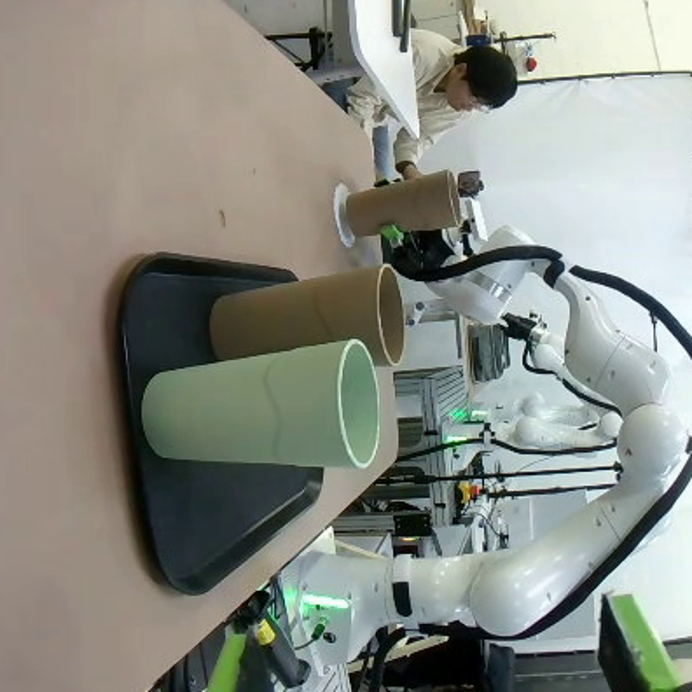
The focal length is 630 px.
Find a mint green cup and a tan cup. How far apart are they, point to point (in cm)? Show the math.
Mint green cup: pixel (299, 408), depth ~ 38.6 cm
Tan cup: pixel (350, 304), depth ~ 49.4 cm
Difference in the image plane ~ 8.0 cm
Depth difference = 49.4 - 38.6 = 10.8 cm
Total distance = sqrt(difference in the image plane**2 + depth difference**2) = sqrt(8.0**2 + 10.8**2) = 13.4 cm
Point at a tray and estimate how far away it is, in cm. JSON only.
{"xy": [210, 514], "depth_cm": 51.0}
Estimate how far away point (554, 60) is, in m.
3.704
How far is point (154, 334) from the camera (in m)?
0.441
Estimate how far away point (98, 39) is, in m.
0.352
